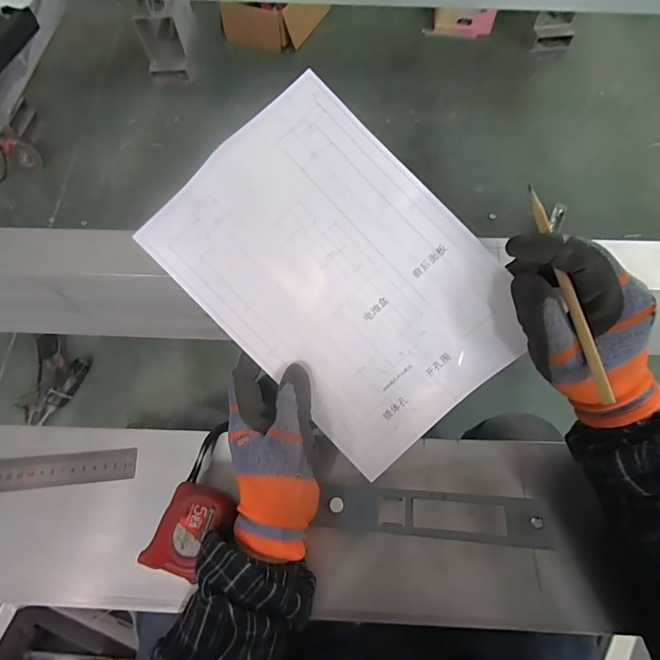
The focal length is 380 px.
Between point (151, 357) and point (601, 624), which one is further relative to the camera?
point (151, 357)

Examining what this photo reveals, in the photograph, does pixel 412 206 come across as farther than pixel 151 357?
No

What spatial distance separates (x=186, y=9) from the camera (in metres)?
1.468

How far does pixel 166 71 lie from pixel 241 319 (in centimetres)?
159.1

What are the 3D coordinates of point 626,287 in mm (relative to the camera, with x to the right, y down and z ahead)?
(192, -27, 247)

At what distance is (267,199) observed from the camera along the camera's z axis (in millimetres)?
320

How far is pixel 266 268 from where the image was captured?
0.329m

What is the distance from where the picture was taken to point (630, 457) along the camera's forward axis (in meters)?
0.268

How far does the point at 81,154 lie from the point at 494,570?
164.9cm

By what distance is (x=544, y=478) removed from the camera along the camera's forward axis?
35.6cm

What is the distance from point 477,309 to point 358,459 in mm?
166

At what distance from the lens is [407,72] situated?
1.536 meters

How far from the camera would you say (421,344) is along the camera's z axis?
0.336m

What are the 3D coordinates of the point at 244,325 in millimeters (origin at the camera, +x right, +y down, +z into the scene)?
(-75, -4, 333)

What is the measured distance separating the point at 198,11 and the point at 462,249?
178.1cm

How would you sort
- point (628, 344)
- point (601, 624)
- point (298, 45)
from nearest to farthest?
point (628, 344) < point (601, 624) < point (298, 45)

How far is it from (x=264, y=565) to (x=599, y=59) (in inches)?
73.15

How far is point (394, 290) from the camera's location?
1.089ft

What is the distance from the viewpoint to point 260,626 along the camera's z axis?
0.849ft

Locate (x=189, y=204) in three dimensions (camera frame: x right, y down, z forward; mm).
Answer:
(-119, -107, 322)

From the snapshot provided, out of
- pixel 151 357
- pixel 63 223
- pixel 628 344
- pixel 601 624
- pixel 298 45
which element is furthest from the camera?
pixel 298 45

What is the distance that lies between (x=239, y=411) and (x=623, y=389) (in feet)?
0.939
